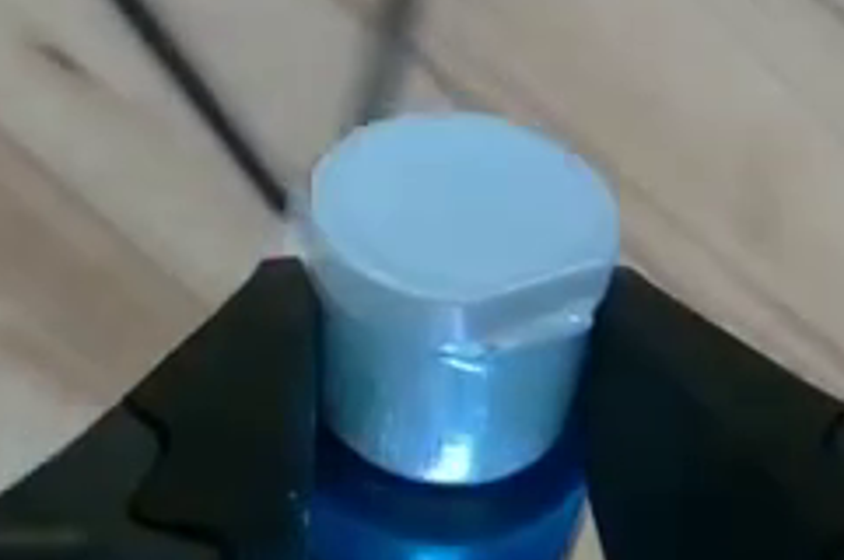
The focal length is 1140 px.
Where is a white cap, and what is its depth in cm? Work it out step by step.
Location: (460, 229)
Edges: (460, 117), (460, 481)
Size in the image = 481 - 117 = 364 px
Actual size: about 3.3 cm
Depth = focal length * actual size / size in the image = 1140 * 3.3 / 364 = 10.3 cm
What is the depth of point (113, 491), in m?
0.063
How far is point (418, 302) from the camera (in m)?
0.090
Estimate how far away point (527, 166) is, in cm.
10.3
